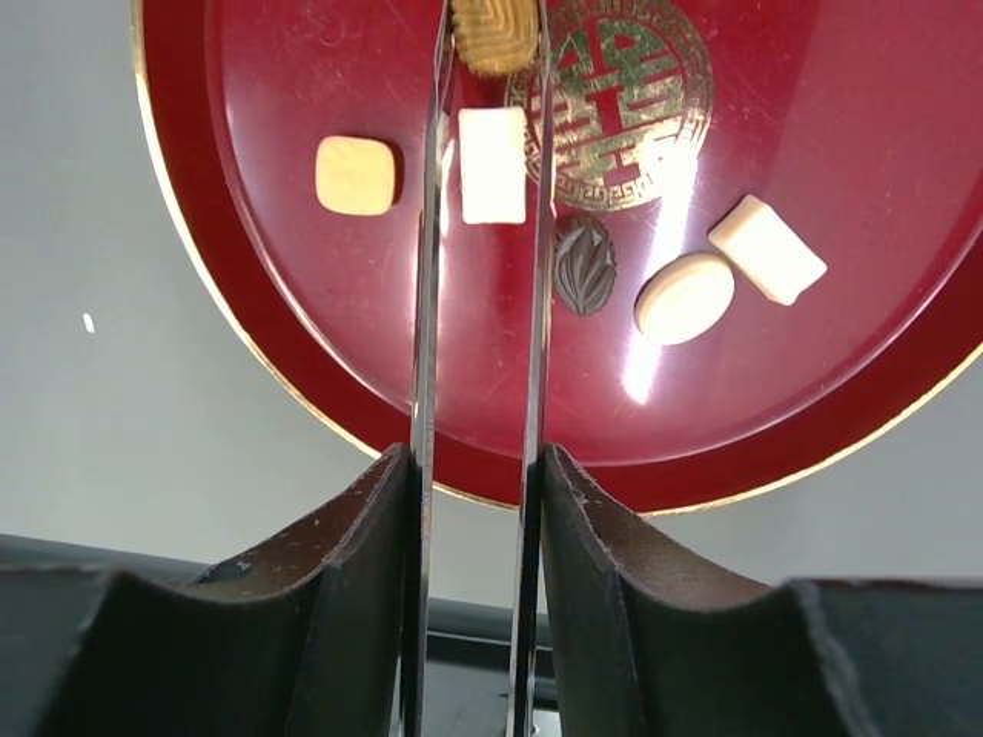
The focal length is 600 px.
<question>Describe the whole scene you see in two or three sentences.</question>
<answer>A red tray or plate with a gold rim sits on a grey surface, with a round gold emblem printed on it. Several small pieces rest on it: pale rectangular and oval ones, a yellowish rounded square, a dark grooved oval and a golden-brown ridged piece. My gripper's two fingers reach in from the bottom of the view, over the tray.</answer>
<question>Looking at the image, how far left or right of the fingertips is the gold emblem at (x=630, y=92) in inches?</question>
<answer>2.0 right</answer>
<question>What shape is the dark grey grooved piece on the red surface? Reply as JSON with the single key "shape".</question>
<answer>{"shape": "oval"}</answer>
